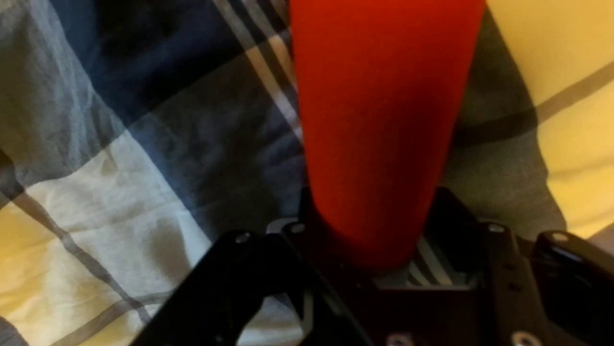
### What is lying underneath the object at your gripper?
A checked cloth

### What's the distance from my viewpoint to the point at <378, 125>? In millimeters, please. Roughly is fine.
Approximately 101 millimeters.

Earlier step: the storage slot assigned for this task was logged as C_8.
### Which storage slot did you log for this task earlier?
The storage slot logged earlier was C_8.

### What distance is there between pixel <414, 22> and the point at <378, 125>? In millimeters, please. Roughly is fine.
I get 28 millimeters.

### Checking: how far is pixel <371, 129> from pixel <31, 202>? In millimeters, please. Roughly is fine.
About 175 millimeters apart.

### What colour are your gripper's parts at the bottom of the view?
Mostly black

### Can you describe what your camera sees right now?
A smooth, red-orange object that narrows toward one end reaches from the top of the view down to the black gripper. Below it is a wrinkled checked fabric with yellow, white, grey and dark blue areas. The lower part of the view is dark and a little blurry.

